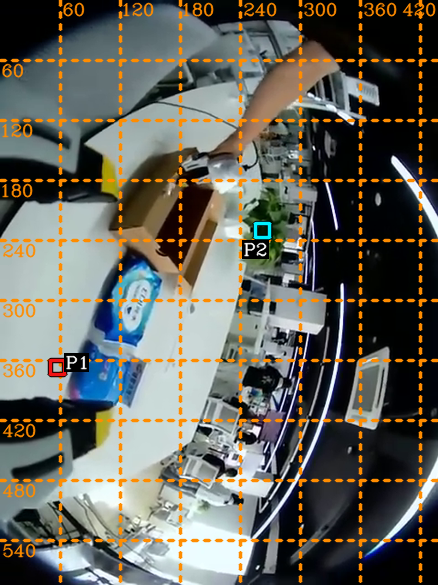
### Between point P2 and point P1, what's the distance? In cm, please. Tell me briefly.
Just about 83 cm.

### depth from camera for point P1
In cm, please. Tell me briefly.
About 25 cm.

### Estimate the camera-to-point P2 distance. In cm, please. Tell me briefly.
Its depth is about 76 cm.

